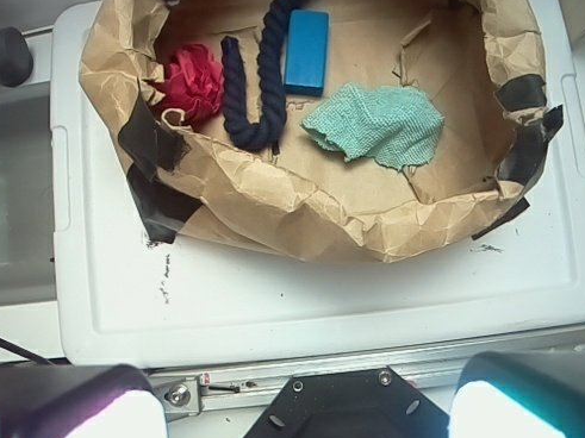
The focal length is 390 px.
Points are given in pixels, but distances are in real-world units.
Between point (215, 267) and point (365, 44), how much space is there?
209 millimetres

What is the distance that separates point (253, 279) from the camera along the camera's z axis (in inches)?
11.57

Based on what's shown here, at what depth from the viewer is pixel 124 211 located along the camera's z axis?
30.4 cm

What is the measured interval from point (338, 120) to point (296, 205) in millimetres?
114

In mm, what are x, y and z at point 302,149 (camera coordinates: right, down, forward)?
(7, -53, 301)

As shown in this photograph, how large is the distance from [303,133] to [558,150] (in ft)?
0.663

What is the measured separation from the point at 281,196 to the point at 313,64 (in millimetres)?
150

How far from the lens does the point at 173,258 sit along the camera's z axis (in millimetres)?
298

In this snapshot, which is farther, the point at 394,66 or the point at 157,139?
the point at 394,66

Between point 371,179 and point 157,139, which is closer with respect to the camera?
point 157,139

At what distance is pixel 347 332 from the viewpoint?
0.938 feet

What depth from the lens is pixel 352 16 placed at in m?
0.317

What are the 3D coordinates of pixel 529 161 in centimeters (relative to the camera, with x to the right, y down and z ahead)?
(12.2, -3.0, 19.9)

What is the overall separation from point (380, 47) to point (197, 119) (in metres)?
0.154

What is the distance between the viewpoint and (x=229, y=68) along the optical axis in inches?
11.70

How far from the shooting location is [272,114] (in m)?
0.288

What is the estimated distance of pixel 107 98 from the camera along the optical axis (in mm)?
209

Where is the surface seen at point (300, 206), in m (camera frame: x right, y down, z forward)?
(0.004, -0.006, 0.192)

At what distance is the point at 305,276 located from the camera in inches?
11.55

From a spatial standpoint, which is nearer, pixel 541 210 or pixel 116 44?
pixel 116 44

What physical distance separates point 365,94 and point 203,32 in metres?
0.138
